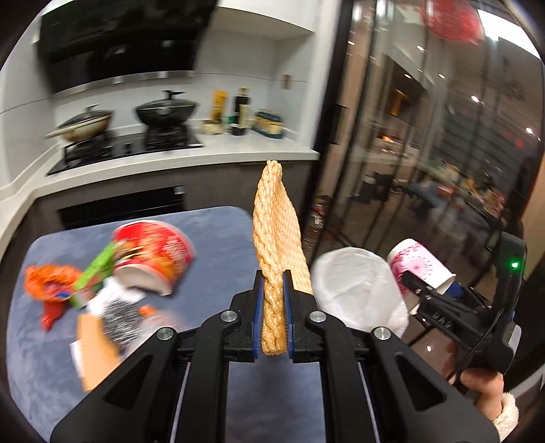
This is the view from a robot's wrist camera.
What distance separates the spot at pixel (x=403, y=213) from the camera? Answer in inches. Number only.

27.7

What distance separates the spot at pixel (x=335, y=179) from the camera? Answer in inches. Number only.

41.3

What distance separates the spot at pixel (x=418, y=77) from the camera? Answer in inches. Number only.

19.7

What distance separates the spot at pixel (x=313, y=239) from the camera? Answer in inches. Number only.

50.7

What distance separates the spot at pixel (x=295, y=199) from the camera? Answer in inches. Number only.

44.1

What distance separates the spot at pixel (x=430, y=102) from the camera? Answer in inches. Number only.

19.6

